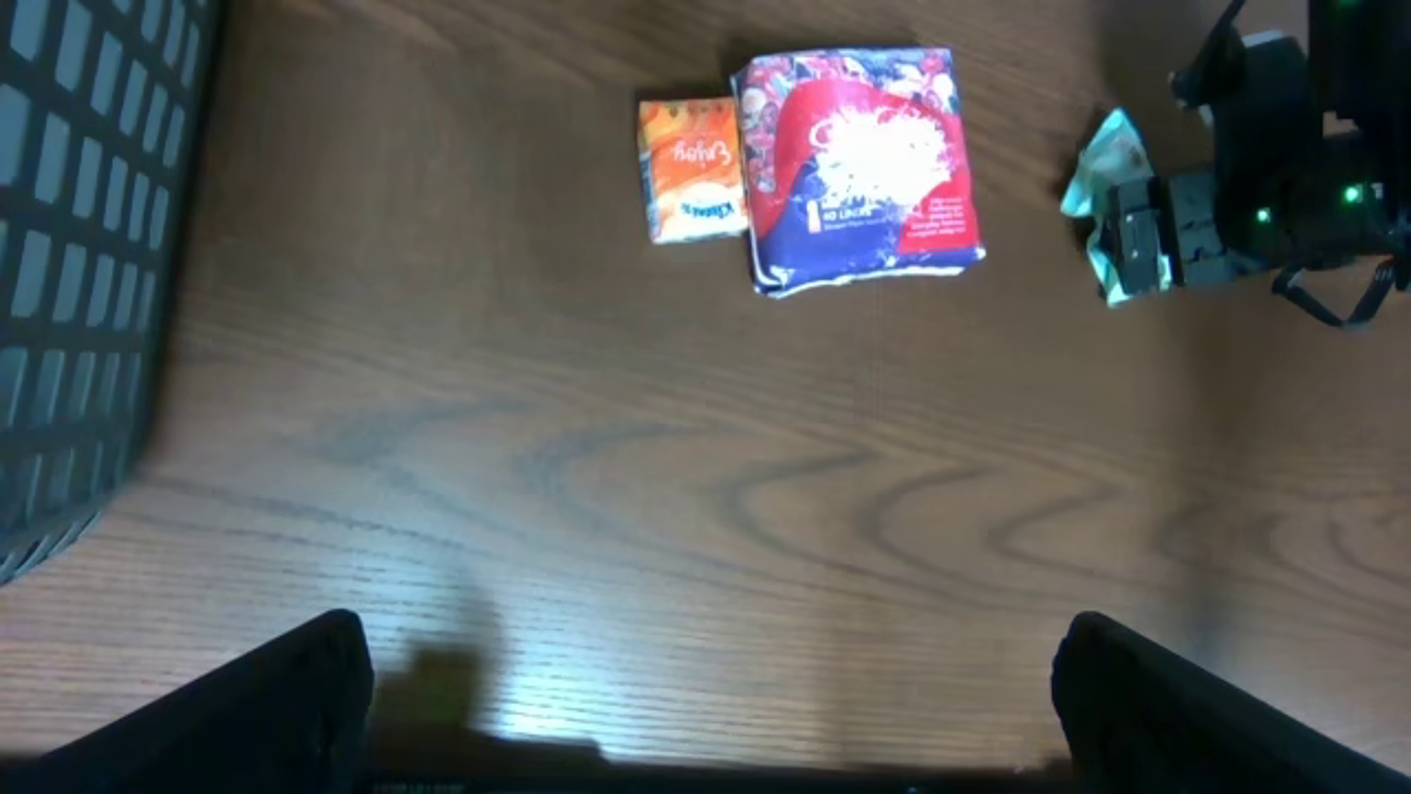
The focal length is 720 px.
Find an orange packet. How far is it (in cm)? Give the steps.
Position in the image: (688, 131)
Edges: (684, 102), (699, 238)
Span in the image = sqrt((699 - 684)**2 + (238 - 102)**2) = 137 px
Physical span ~ 7.4 cm
Depth = focal length * physical span / span in the image = 720 * 7.4 / 137 = 38.9 cm
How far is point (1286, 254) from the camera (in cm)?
36.5
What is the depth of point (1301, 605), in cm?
55.2
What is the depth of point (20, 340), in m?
0.225
